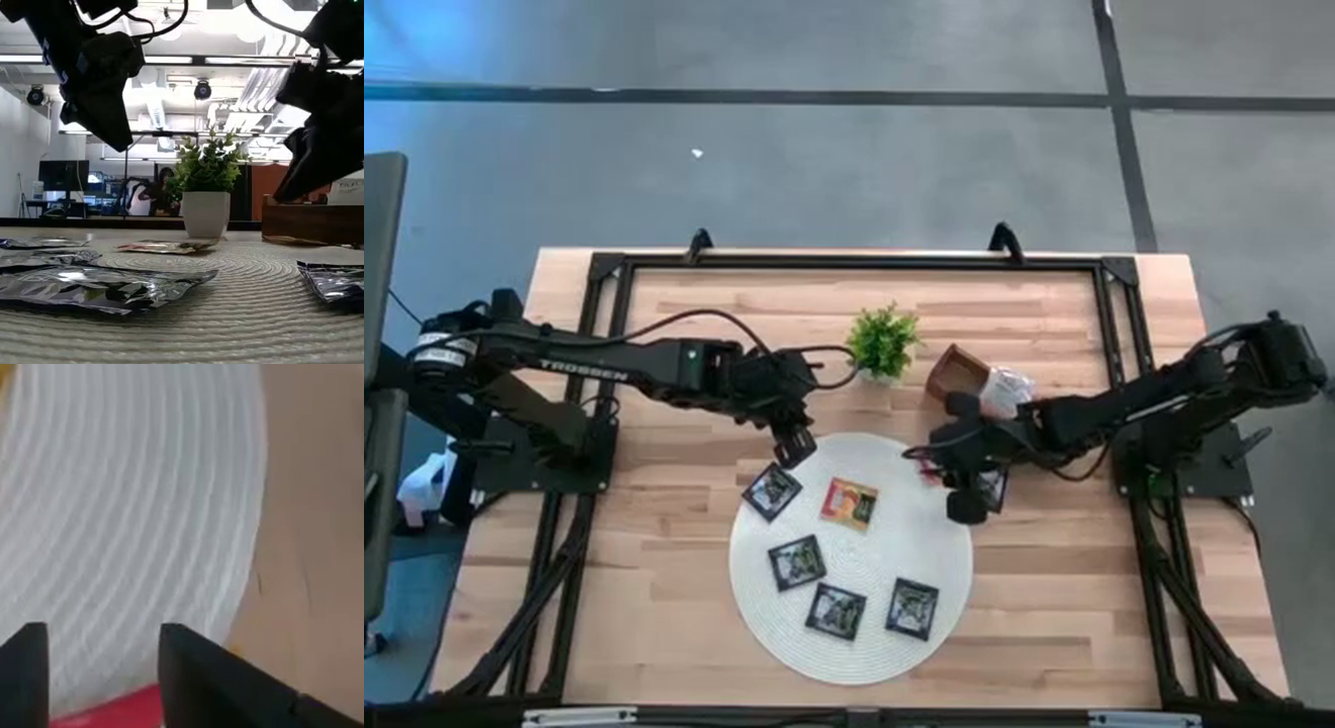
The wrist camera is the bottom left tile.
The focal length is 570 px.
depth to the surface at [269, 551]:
18.3 centimeters
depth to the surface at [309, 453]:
20.2 centimeters
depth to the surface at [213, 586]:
17.2 centimeters
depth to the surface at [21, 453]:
17.2 centimeters
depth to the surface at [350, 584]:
18.6 centimeters
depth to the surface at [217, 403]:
20.0 centimeters
